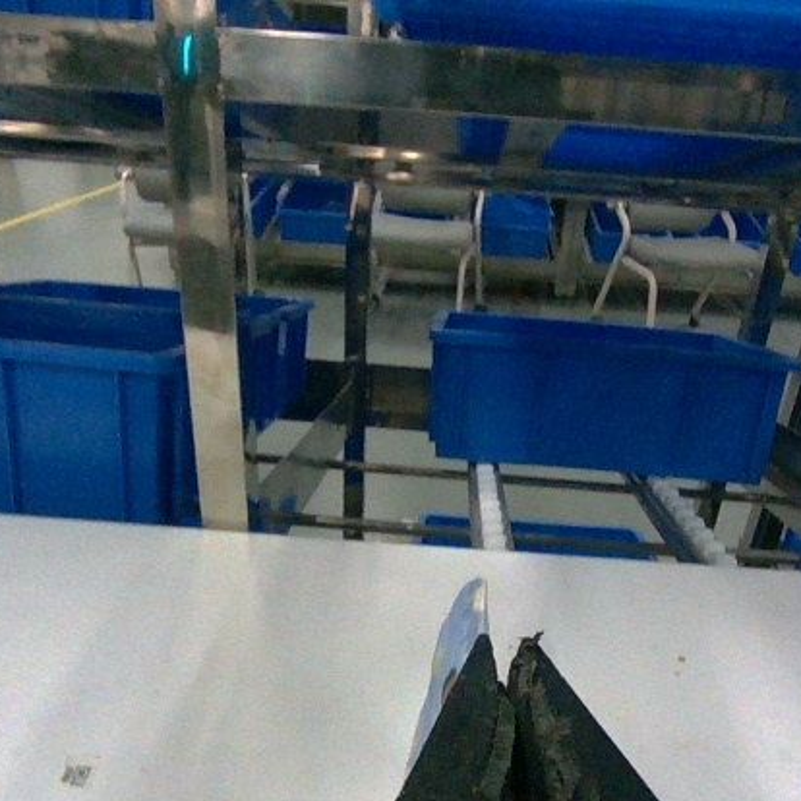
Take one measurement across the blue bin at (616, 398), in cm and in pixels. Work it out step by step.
Actual size ≈ 44.8 cm
Endpoints: (432, 383), (775, 412)
Apparent size = √((775 − 432)² + (412 − 383)²) = 344 px
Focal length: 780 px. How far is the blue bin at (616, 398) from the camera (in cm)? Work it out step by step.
Distance from the camera = focal length × actual size / apparent size = 780 × 44.8 / 344 = 101.6 cm
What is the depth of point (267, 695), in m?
0.47
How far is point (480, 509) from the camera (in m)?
0.87
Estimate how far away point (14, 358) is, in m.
0.64
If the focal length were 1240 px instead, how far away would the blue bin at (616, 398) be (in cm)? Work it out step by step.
Distance from the camera = focal length × actual size / apparent size = 1240 × 44.8 / 344 = 161.5 cm
